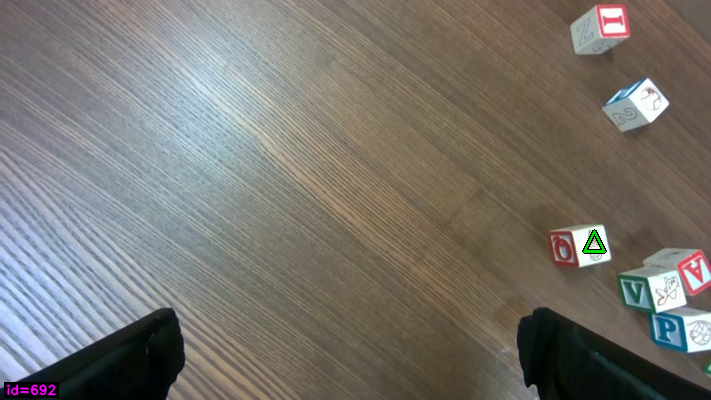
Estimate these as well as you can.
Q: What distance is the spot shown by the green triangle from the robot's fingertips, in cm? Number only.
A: 27.1
